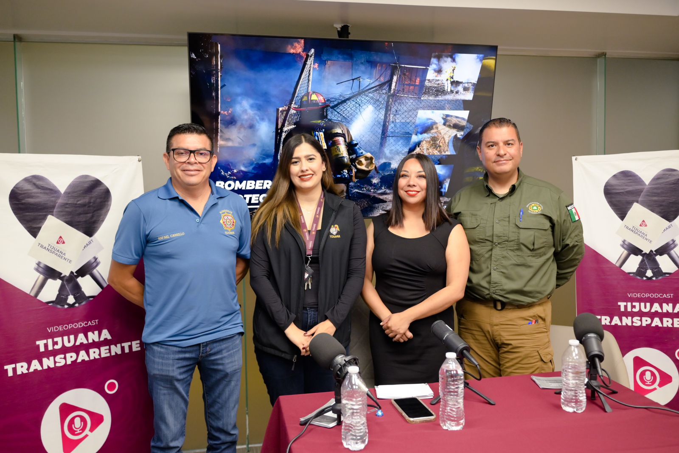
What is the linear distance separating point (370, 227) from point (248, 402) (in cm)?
179

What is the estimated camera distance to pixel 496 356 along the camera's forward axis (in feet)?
8.59

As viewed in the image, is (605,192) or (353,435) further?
(605,192)

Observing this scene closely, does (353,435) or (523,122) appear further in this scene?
(523,122)

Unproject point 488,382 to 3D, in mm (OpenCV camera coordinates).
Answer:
(593, 620, 1954)

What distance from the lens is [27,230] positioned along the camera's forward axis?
97.5 inches

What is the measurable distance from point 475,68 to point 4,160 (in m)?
2.90

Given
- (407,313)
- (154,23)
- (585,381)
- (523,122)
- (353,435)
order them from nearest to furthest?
(353,435) < (585,381) < (407,313) < (154,23) < (523,122)

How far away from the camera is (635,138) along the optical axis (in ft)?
13.4

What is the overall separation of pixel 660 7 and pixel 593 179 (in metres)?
1.16

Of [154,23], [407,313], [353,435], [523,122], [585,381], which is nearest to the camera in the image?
[353,435]

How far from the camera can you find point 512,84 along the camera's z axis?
3.92 metres

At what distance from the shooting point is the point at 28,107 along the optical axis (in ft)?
10.9

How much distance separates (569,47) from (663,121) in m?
1.08

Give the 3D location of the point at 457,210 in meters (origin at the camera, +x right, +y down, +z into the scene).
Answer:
(0.67, -0.09, 2.77)

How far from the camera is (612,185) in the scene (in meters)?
3.31

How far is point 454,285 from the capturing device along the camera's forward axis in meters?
2.42

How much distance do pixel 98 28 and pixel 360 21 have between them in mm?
1737

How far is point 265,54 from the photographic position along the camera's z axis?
3.19m

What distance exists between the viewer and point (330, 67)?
330 centimetres

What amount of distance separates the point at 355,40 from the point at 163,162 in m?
1.58

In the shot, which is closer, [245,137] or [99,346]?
[99,346]

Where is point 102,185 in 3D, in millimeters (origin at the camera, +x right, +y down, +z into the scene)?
(-1277, -221, 2654)
